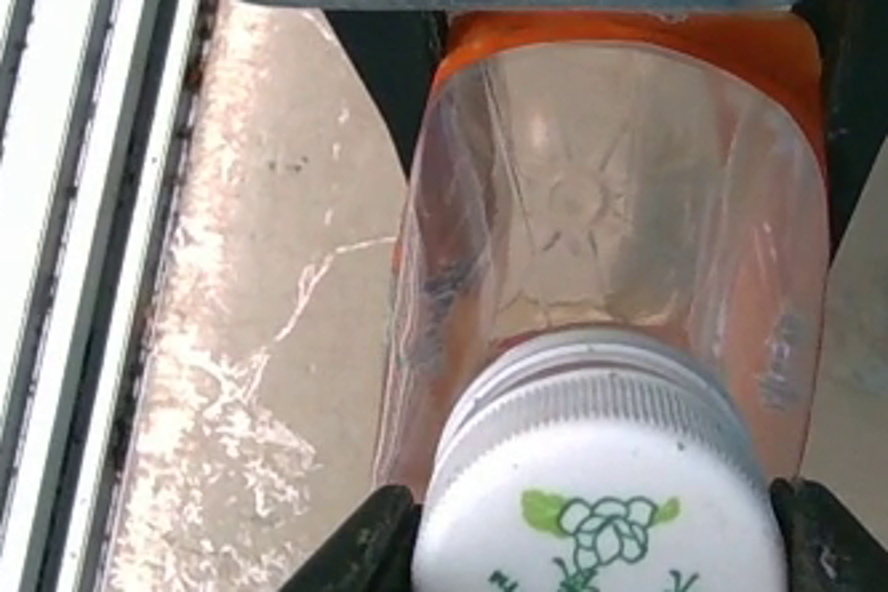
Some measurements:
Prompt: If you stood in front of the camera, facing it, which way, left or right, would you turn your head to look straight at the white cap at <601, 580>?
Response: left

Prompt: Would an on-camera flash light the bottle at <614, 246> more strongly than the white cap at <601, 580>?
Response: no

